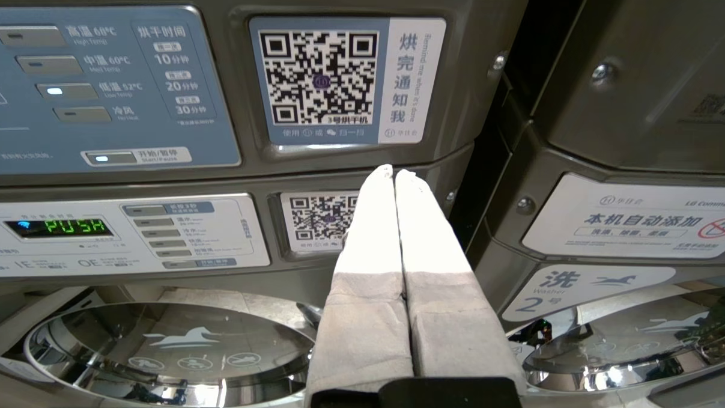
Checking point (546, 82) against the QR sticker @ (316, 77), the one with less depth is the QR sticker @ (316, 77).
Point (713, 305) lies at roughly 21.5 inches from the camera.
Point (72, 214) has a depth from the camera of 11.1 inches.
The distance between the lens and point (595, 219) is 13.1 inches.
